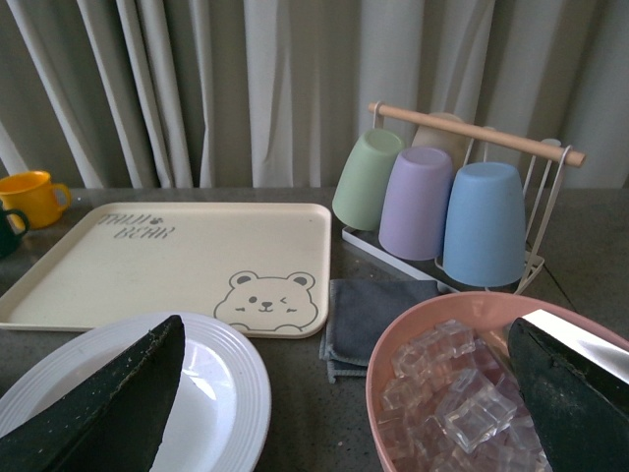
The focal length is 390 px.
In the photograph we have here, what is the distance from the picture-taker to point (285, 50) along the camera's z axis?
1.783 ft

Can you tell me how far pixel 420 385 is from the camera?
0.281 m

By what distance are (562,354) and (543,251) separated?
0.508 m

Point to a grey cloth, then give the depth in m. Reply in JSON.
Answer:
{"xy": [378, 313], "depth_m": 0.409}

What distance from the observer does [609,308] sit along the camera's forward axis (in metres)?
0.430

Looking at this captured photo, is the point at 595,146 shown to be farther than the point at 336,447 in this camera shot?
Yes

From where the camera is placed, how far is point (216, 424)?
31.5 cm

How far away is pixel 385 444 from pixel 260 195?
1.599 feet

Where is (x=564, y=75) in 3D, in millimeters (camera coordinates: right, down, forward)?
(378, -250, 586)

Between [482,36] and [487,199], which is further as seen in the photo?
[482,36]

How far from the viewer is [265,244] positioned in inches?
21.39

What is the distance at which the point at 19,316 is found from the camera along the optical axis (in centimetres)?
43.6

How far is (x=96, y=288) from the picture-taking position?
0.474m

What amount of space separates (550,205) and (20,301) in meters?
0.596

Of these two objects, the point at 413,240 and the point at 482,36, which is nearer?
the point at 413,240

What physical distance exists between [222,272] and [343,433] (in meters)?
0.253

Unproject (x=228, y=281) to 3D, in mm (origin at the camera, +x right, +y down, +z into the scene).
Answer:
(-105, 50, 476)

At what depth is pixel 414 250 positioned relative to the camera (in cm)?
41.1
